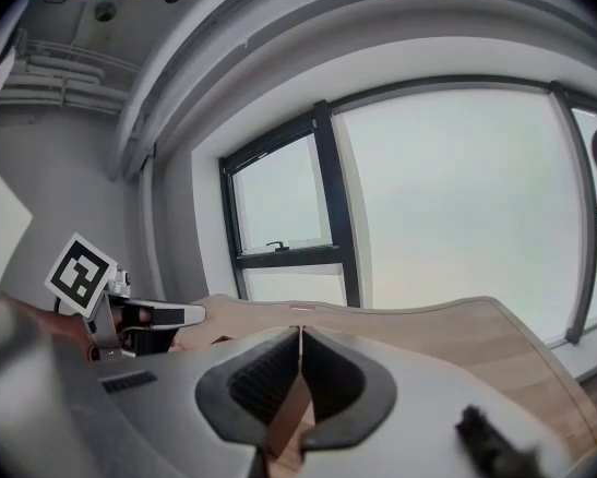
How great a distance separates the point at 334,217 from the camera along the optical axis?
0.855m

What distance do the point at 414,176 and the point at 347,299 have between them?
2.468ft

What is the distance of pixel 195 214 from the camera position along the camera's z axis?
3.494ft

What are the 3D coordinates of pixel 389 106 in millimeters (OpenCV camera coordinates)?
(516, -770, 734)

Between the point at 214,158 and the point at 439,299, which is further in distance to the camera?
the point at 214,158

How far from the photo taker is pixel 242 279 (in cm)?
131.7

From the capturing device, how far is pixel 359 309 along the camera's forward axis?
52.3 centimetres

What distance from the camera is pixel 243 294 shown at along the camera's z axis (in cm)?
130.3

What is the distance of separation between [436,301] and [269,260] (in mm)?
1082

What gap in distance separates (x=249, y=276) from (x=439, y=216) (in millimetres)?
1366

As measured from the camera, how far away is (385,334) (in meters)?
0.353

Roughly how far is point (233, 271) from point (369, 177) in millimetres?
1186

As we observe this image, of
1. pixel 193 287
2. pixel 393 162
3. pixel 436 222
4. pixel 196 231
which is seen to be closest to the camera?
pixel 436 222

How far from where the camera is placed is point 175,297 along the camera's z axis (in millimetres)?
1424

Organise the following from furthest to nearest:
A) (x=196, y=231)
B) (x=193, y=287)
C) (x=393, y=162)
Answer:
(x=193, y=287) > (x=196, y=231) > (x=393, y=162)

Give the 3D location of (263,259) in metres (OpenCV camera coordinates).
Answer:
(-0.257, 0.148, 1.189)

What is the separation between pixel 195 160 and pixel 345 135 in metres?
1.082

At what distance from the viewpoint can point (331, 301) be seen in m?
0.991

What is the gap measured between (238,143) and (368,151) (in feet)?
3.064

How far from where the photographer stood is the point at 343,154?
0.855m

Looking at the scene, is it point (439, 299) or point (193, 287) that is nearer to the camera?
point (439, 299)

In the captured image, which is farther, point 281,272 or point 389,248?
point 281,272

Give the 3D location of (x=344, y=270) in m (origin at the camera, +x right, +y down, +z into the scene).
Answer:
(0.245, 0.166, 0.851)
